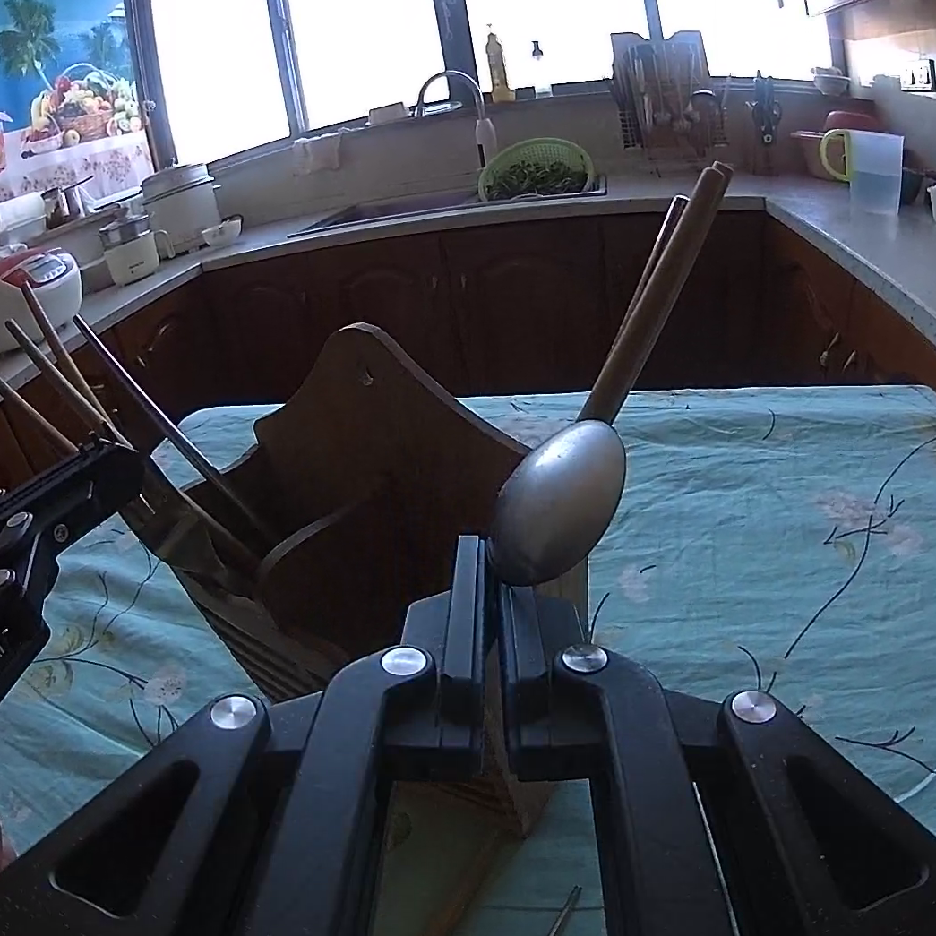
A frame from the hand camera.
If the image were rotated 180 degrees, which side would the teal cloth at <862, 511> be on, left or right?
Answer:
left
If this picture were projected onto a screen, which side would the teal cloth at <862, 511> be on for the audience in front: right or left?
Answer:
right
